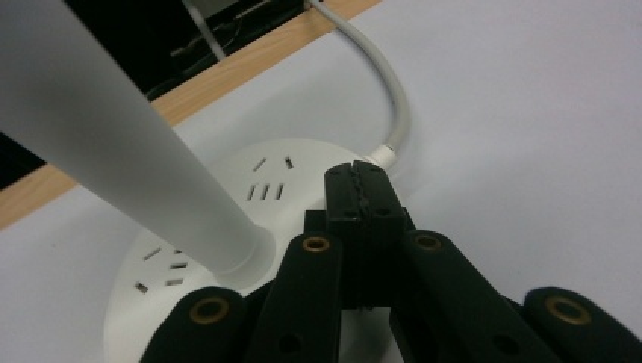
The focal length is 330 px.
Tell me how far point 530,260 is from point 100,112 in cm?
13.4

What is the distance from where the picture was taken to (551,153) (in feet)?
0.451

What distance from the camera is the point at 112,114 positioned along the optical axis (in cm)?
6.2

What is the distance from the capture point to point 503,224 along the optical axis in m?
0.126

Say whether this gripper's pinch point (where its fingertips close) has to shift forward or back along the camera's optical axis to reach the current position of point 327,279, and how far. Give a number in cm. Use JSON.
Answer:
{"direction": "back", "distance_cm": 5.4}

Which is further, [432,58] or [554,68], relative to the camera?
[432,58]

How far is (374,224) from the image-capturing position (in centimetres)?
7.4

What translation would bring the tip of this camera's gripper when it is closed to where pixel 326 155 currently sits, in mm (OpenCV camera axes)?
(-7, -18, 21)

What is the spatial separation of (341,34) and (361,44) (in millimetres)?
29

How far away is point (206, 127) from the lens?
227 mm

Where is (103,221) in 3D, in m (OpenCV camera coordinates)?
(-0.135, 0.025, 0.203)

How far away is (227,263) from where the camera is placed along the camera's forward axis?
0.104 meters

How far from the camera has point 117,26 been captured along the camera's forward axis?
1.321m

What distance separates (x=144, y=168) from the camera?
0.071 meters

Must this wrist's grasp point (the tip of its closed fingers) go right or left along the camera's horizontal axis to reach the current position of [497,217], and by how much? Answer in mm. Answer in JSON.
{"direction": "right", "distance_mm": 60}

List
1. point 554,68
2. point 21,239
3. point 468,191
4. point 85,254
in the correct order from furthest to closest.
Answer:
point 21,239 → point 85,254 → point 554,68 → point 468,191

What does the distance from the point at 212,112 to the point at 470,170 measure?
0.176 meters

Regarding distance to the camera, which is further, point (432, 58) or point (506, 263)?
point (432, 58)

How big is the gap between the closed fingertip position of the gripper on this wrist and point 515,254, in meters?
0.064

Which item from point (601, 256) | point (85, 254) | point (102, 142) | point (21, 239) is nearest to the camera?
point (102, 142)

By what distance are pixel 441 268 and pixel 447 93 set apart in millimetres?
141

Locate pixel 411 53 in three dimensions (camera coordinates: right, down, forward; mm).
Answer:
(56, -81, 206)

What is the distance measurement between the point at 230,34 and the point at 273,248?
5.577ft

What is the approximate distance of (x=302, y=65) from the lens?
23.5 centimetres

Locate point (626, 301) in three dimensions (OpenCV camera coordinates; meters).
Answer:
(0.094, 0.037, 0.101)

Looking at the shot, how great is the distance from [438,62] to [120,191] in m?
0.181

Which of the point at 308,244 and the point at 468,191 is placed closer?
the point at 308,244
